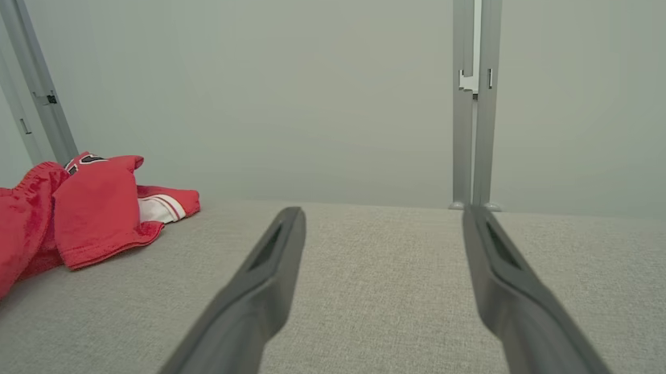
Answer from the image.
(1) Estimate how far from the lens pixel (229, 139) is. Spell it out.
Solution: ninety-two centimetres
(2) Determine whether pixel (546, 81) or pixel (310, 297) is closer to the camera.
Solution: pixel (310, 297)
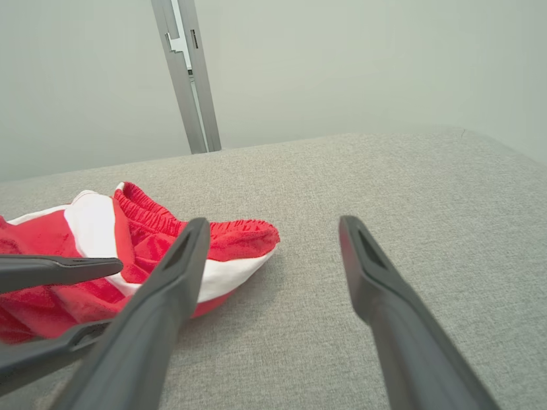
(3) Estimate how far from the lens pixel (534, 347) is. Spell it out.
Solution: twenty centimetres
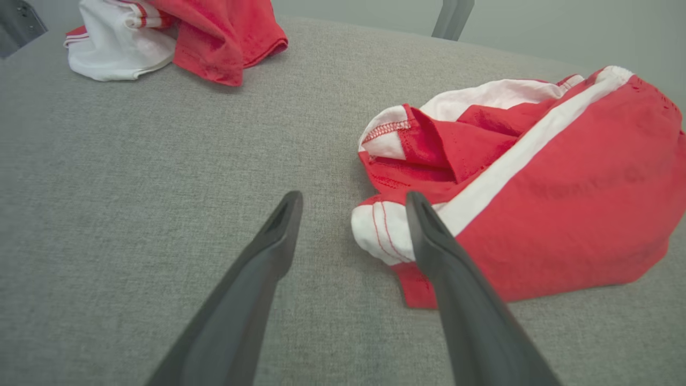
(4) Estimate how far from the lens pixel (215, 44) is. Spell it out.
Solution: twenty centimetres
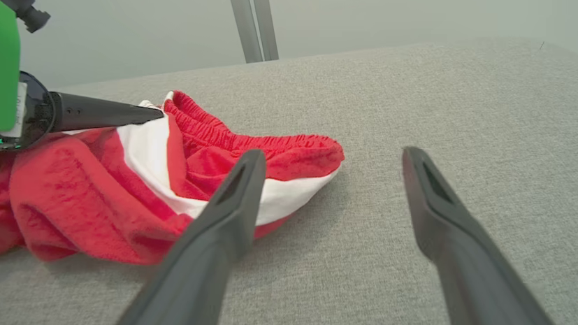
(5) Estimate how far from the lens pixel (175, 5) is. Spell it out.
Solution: sixty-eight centimetres
